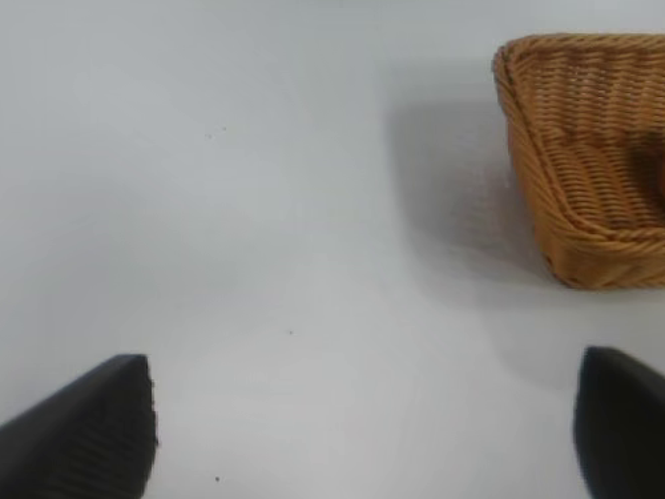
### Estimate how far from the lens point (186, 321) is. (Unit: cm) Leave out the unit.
43.4

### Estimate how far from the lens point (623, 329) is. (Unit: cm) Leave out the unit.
43.4

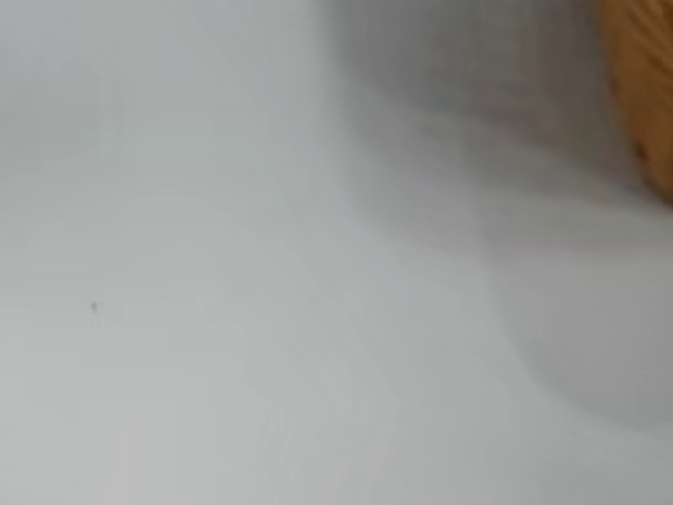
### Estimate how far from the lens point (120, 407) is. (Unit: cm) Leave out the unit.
38.1

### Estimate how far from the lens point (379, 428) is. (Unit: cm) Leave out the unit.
38.8

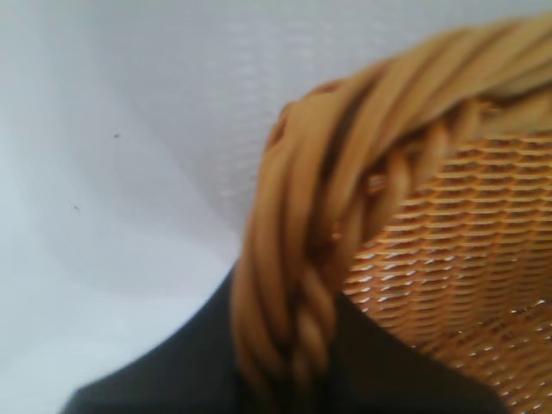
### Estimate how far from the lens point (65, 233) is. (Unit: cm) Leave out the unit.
20.1

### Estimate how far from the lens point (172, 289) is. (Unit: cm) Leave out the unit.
22.5

